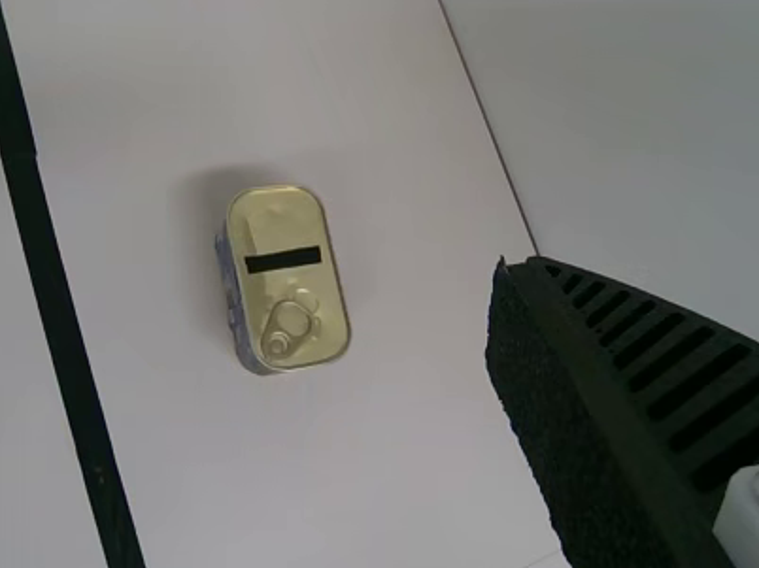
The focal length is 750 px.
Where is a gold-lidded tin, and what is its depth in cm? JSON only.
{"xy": [289, 323], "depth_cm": 39.3}
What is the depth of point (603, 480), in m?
0.076
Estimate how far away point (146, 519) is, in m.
0.386
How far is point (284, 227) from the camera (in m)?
0.407
